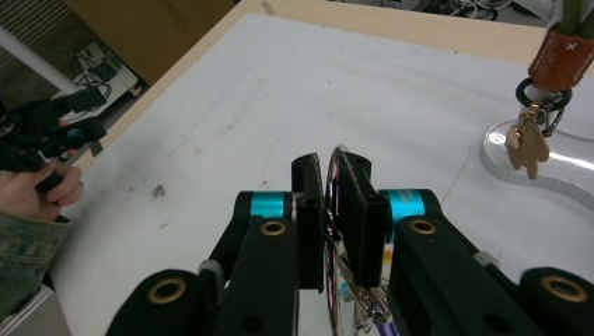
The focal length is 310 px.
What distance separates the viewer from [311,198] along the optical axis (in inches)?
3.37

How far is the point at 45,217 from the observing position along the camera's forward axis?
36.2 cm

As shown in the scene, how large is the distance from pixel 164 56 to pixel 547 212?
1.96 meters

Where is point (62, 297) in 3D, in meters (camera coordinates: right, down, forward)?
(-0.283, 0.157, 0.365)

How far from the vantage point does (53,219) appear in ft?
1.24

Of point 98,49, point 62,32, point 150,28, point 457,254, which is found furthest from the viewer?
point 62,32

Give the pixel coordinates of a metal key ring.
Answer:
(341, 149)

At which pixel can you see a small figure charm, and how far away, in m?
(528, 149), 0.210 m

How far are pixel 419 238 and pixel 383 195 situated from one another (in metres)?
0.02

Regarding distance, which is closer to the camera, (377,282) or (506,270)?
(377,282)

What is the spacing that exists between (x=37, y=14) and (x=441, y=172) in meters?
2.79

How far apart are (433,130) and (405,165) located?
0.155ft

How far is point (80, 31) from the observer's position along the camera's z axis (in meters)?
2.14

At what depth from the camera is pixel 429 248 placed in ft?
0.20

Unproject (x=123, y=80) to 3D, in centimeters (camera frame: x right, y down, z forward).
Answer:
(-109.7, -55.3, 192.2)

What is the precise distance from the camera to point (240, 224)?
82mm

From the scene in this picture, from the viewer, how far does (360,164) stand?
10.4 cm

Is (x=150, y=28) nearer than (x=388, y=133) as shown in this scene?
No

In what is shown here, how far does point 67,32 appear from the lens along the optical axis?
7.057 ft
